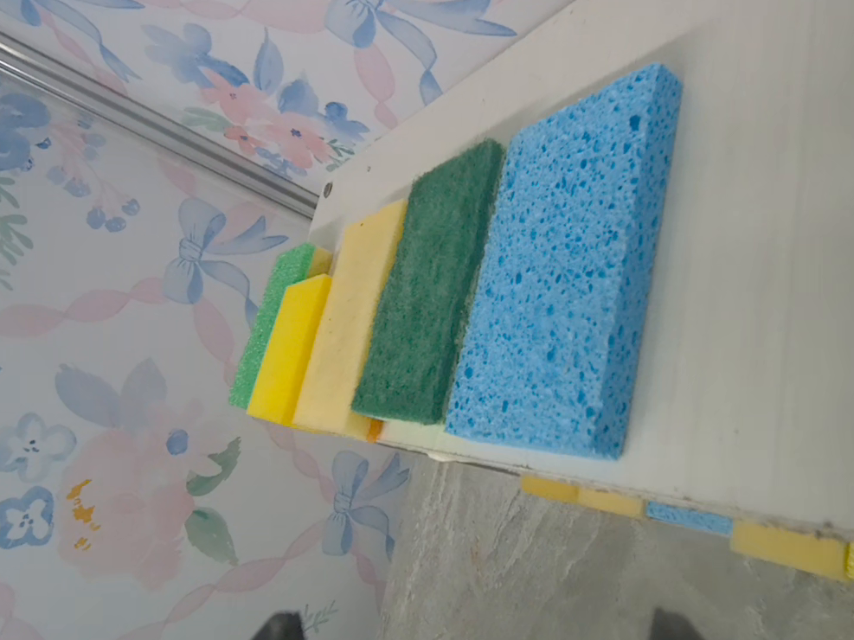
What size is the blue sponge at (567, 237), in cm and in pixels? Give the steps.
Real span ≈ 12.2 cm
Edges: (532, 448), (591, 95)
Span in the image = √((591 − 532)² + (448 − 95)²) = 358 px
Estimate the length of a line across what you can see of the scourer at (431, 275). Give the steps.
Real span ≈ 11.7 cm
Edges: (395, 419), (462, 153)
Span in the image = √((462 − 395)² + (419 − 153)²) = 274 px
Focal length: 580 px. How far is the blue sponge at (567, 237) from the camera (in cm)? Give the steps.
Depth = focal length × real span ÷ span in the image = 580 × 12.2 ÷ 358 = 19.8 cm
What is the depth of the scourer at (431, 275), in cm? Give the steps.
Depth = focal length × real span ÷ span in the image = 580 × 11.7 ÷ 274 = 24.8 cm
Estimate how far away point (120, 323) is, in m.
0.740
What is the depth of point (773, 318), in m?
0.143
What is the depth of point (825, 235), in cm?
14.0
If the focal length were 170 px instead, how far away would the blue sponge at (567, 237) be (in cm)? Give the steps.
Depth = focal length × real span ÷ span in the image = 170 × 12.2 ÷ 358 = 5.8 cm
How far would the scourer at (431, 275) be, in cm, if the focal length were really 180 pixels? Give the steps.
Depth = focal length × real span ÷ span in the image = 180 × 11.7 ÷ 274 = 7.7 cm
